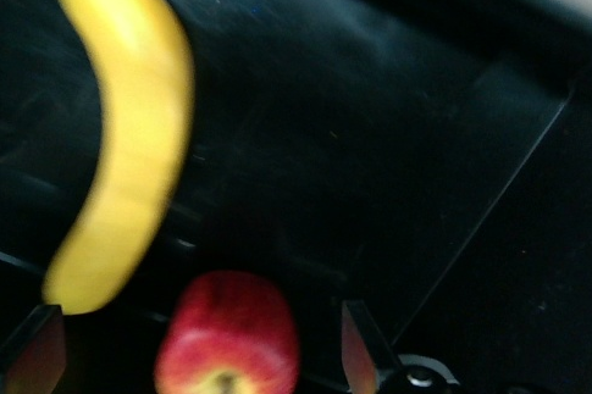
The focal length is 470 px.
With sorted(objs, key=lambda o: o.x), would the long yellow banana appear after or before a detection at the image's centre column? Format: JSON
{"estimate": "before"}

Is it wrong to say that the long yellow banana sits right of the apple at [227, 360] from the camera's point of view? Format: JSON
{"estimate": "yes"}

